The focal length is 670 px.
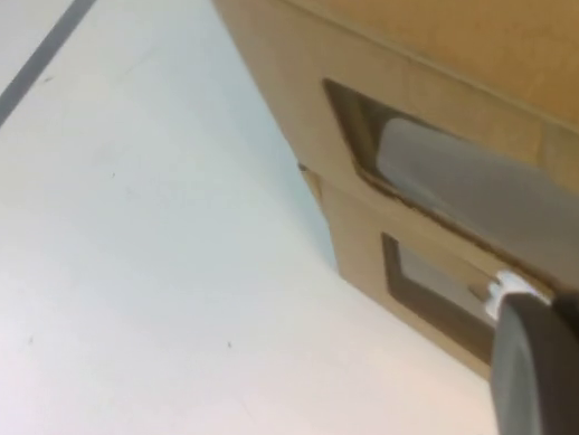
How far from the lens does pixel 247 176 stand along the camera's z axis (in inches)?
22.56

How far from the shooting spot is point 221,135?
1.979ft

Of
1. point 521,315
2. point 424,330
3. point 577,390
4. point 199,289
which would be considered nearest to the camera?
point 577,390

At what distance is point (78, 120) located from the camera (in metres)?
0.665

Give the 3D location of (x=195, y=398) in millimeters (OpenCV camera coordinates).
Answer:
(-68, 131, 488)

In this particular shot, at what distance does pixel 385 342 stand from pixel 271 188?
165 millimetres

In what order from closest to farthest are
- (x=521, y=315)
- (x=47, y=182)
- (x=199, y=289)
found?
1. (x=521, y=315)
2. (x=199, y=289)
3. (x=47, y=182)

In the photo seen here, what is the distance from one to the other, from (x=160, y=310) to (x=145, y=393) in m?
0.065

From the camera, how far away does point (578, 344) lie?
8.9 cm

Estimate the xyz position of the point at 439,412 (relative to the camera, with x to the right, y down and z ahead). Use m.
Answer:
(0.097, 0.126, 0.439)

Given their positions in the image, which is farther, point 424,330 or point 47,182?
point 47,182

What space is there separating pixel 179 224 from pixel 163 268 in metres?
0.042

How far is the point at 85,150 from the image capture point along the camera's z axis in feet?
2.106

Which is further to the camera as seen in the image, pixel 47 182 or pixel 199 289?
pixel 47 182

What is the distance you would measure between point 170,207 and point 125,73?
18.0 centimetres

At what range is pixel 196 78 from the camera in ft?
2.124

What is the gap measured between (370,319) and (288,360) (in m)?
0.065

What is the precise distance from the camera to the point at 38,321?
55.7 centimetres

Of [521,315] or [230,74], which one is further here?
[230,74]

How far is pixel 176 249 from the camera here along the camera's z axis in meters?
0.557

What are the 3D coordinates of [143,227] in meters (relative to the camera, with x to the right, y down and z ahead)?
(-0.125, 0.009, 0.577)

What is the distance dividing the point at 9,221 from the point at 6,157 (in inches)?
3.15

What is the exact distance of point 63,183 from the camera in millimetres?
628
